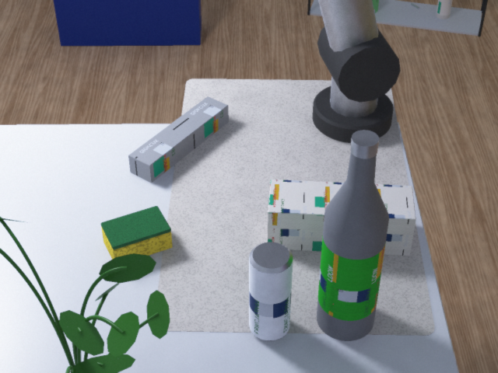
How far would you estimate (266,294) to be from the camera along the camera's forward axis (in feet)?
3.44

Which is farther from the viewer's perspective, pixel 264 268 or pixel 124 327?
pixel 264 268

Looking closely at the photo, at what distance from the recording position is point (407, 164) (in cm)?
138.5

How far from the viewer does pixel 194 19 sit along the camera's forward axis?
2956mm

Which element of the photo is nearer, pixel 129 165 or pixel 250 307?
pixel 250 307

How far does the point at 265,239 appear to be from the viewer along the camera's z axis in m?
1.25

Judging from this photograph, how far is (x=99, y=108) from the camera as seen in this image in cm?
274.3

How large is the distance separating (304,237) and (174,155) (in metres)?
0.28

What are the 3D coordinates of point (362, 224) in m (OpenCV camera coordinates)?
(0.130, 0.043, 0.985)

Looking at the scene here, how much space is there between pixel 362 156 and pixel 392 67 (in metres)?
0.45

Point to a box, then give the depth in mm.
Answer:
(178, 139), 1374 mm

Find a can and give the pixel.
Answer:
(270,291)

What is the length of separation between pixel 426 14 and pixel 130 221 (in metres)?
2.23

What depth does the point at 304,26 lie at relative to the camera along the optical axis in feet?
10.27

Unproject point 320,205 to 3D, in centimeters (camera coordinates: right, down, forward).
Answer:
(10.0, 2.7, 120.2)

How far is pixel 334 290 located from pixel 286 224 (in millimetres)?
171

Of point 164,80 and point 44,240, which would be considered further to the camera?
point 164,80

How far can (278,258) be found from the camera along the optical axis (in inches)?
40.86

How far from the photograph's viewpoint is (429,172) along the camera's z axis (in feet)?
8.21
